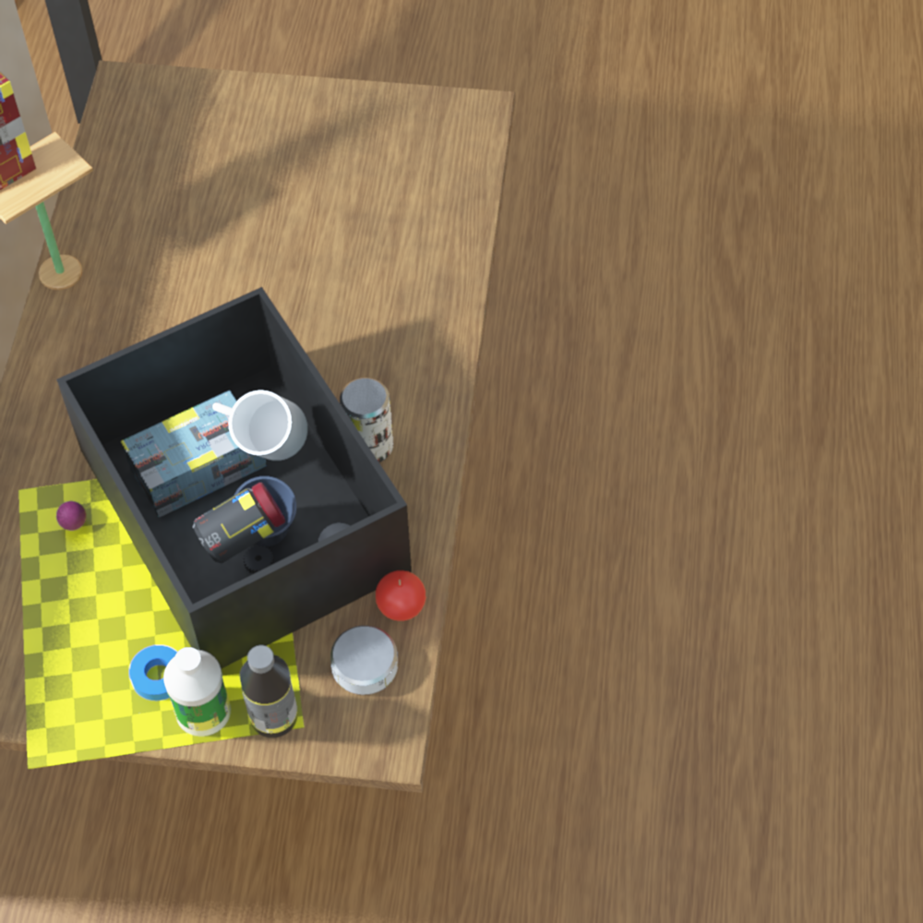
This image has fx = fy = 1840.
Depth reading at the bottle seen at x=269, y=693? approximately 2.21 m
Is it the case that the can seen at x=364, y=659 lies farther from the camera than point x=642, y=206? True or false? false
Camera distance of the ball seen at x=71, y=515? approximately 2.44 m
depth of point x=341, y=300 approximately 2.68 m
In the actual world, the bottle seen at x=269, y=693 is how far from the ball seen at x=71, y=515? approximately 0.42 m
